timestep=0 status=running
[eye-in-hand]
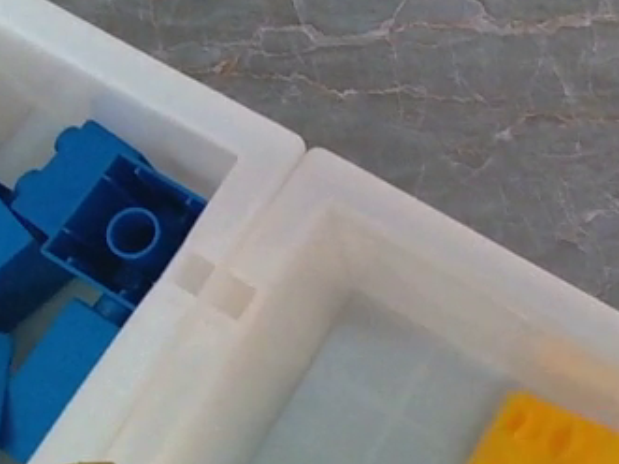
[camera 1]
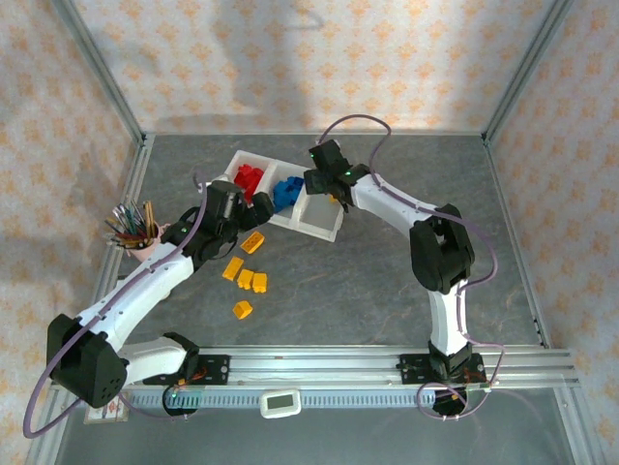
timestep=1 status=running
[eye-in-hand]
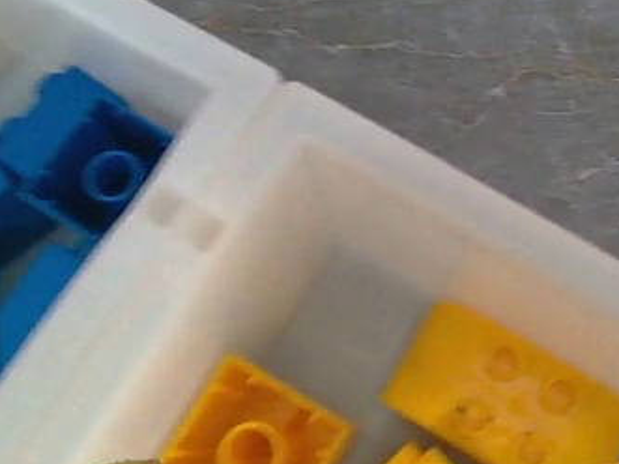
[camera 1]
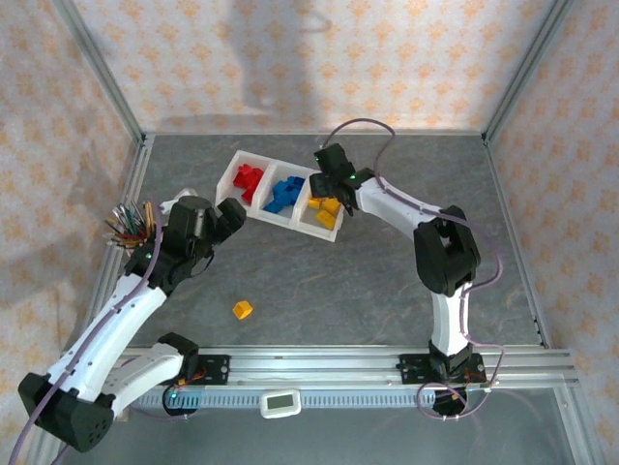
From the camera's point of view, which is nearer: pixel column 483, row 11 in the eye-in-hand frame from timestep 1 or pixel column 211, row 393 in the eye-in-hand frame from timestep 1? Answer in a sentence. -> Of pixel column 483, row 11 in the eye-in-hand frame from timestep 1 and pixel column 211, row 393 in the eye-in-hand frame from timestep 1, the shallower in depth is pixel column 211, row 393 in the eye-in-hand frame from timestep 1.
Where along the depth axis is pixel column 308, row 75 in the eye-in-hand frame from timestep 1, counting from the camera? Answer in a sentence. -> The camera's distance to pixel column 308, row 75 in the eye-in-hand frame from timestep 1 comes out to 236 mm.
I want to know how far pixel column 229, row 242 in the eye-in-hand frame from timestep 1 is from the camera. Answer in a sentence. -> The camera is separated from pixel column 229, row 242 in the eye-in-hand frame from timestep 1 by 140 mm.
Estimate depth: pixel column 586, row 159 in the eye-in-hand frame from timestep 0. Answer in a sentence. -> The camera's distance to pixel column 586, row 159 in the eye-in-hand frame from timestep 0 comes out to 224 mm.
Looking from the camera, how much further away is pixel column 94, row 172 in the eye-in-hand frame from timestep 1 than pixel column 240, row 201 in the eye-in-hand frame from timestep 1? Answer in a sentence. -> Measured from the camera, pixel column 94, row 172 in the eye-in-hand frame from timestep 1 sits behind pixel column 240, row 201 in the eye-in-hand frame from timestep 1 by 47 mm.
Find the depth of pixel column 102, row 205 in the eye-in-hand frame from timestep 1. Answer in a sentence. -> The camera is separated from pixel column 102, row 205 in the eye-in-hand frame from timestep 1 by 187 mm.
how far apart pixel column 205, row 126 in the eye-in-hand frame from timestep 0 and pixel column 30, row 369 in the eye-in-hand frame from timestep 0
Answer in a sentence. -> A straight line from pixel column 205, row 126 in the eye-in-hand frame from timestep 0 to pixel column 30, row 369 in the eye-in-hand frame from timestep 0 would be 81 mm long.
